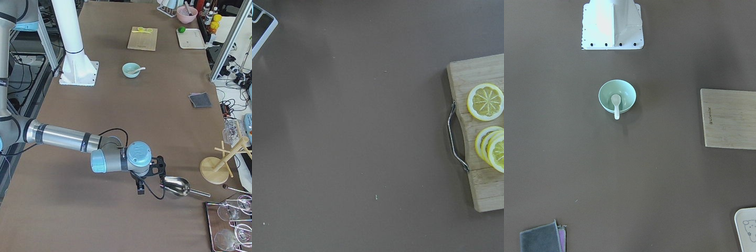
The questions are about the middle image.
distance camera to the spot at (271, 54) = 42.0 cm.
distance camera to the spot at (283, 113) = 40.9 cm.
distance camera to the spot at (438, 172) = 40.0 cm.
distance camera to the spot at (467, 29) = 42.7 cm.
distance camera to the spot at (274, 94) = 41.3 cm.
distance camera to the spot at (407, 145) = 40.5 cm.
